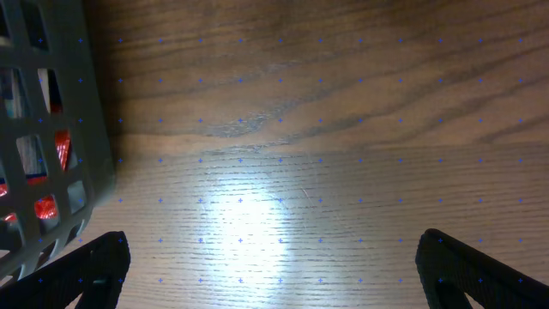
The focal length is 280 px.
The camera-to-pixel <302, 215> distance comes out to 21.3 cm.
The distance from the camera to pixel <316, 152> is 19.9 cm.
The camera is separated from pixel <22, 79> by 14.5 cm.
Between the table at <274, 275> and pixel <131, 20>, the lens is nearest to pixel <131, 20>.
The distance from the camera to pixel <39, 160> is 15.6 cm.
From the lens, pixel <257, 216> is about 22.0 cm away.
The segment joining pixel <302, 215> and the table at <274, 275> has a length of 6.1 cm.
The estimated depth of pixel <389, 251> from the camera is 20.8 cm.
